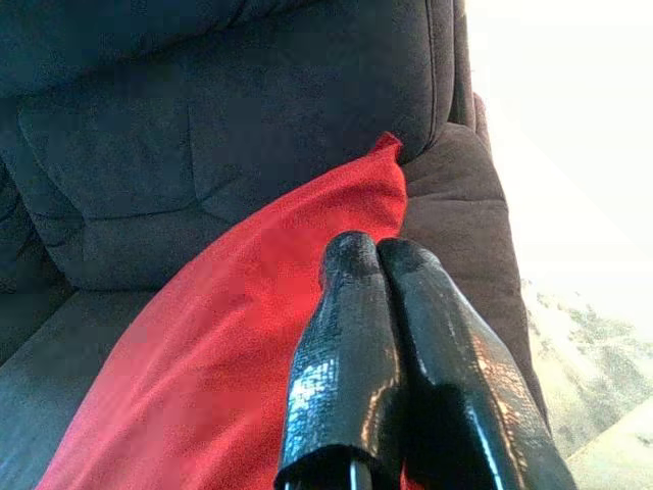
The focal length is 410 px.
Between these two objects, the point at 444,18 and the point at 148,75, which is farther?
the point at 148,75

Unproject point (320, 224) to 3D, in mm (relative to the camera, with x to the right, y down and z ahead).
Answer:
(-2, -9, 292)

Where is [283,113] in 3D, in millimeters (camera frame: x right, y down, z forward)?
(-45, -136, 457)

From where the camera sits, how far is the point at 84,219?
26.17 inches

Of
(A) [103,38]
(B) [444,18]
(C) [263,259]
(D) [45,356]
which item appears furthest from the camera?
(D) [45,356]

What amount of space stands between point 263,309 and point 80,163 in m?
0.512

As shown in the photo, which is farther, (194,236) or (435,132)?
(194,236)

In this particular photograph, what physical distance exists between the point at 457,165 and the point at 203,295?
0.264 metres

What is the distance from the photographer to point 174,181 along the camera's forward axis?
1.830 ft

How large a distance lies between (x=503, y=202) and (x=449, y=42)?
0.182 metres

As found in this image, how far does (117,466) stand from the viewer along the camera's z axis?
0.213 m

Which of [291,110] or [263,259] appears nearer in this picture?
[263,259]

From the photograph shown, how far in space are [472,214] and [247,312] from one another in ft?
0.649

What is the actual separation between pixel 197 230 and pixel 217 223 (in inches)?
1.35

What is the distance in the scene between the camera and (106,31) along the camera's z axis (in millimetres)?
462

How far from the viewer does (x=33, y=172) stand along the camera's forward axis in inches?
26.35

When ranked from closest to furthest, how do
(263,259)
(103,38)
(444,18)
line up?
(263,259), (444,18), (103,38)

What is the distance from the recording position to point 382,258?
3.42 inches

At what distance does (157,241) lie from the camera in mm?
581

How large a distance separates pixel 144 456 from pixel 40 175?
24.70 inches

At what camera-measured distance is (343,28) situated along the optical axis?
396mm

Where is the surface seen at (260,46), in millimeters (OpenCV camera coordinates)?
(-66, -199, 429)

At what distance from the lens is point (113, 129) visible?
56.2 centimetres
